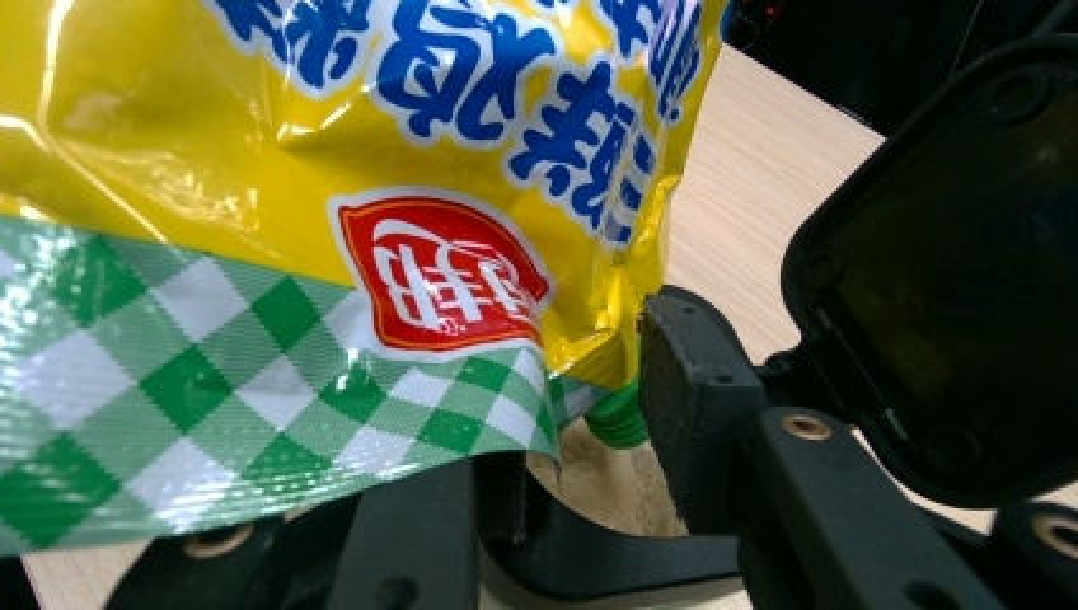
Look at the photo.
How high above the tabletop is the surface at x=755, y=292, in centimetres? 0.0 cm
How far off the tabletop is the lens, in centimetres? 17.8 cm
